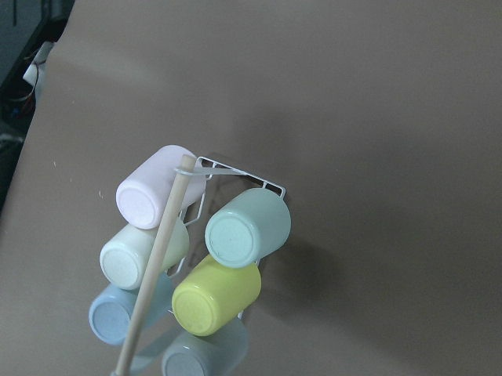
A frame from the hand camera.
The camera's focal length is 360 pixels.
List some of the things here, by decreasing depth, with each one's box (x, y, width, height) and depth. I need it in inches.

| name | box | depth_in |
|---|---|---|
| pale green cup | [100, 218, 89, 72] | 13.7 |
| yellow cup | [172, 255, 89, 81] | 13.2 |
| teal cup | [205, 188, 86, 80] | 12.9 |

